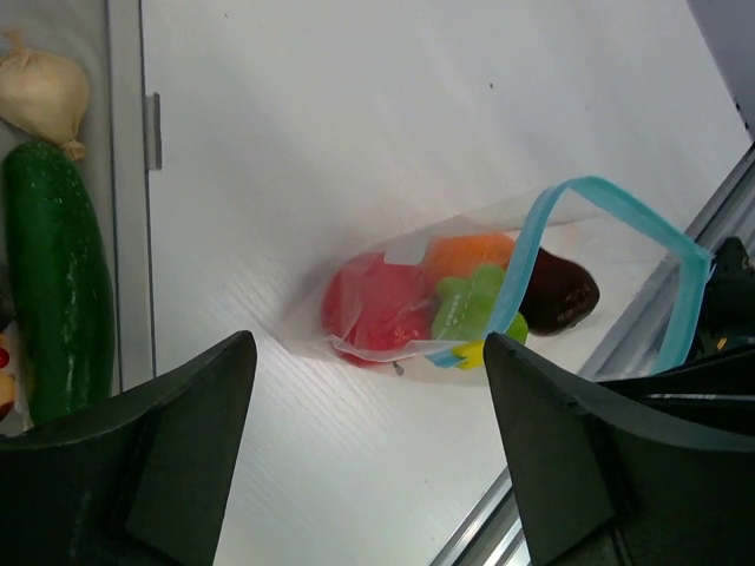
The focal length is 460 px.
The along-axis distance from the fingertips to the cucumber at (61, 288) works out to 2.4 inches.
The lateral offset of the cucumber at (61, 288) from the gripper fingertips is 6.1 inches to the left.
